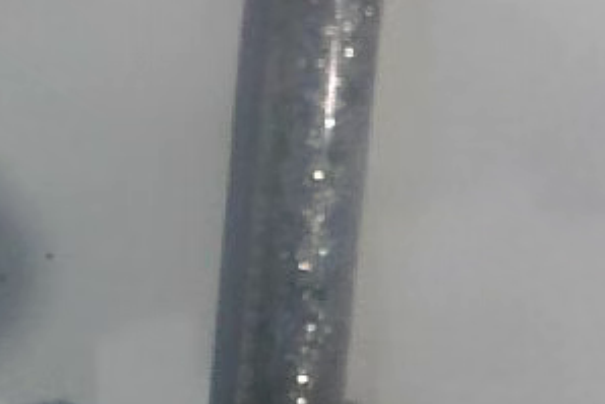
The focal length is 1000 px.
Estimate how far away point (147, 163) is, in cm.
13.7
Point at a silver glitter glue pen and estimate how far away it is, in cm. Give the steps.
Pixel: (299, 309)
Edge pixels: (224, 248), (355, 261)
Size in pixels = sqrt((355 - 224)**2 + (261 - 248)**2) = 132 px
True size ~ 1.8 cm
Depth = focal length * true size / size in pixels = 1000 * 1.8 / 132 = 13.6 cm
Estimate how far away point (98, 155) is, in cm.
13.8
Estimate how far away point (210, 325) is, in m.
0.138
